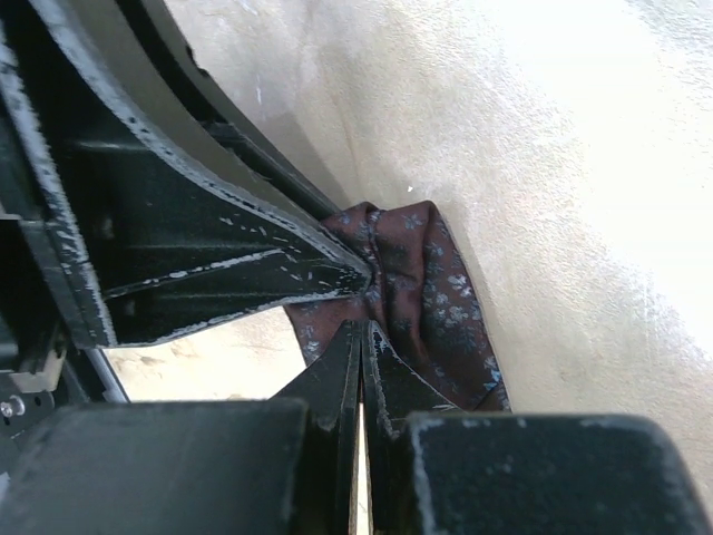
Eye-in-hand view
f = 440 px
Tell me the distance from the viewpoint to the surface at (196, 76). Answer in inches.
4.4 inches
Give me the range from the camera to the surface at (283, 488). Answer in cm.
3.2 centimeters
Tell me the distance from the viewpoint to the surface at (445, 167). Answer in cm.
15.2 centimeters
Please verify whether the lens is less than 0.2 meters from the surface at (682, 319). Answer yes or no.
yes
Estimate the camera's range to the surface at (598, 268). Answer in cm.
14.0 centimeters
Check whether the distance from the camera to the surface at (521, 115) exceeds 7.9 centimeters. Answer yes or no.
yes
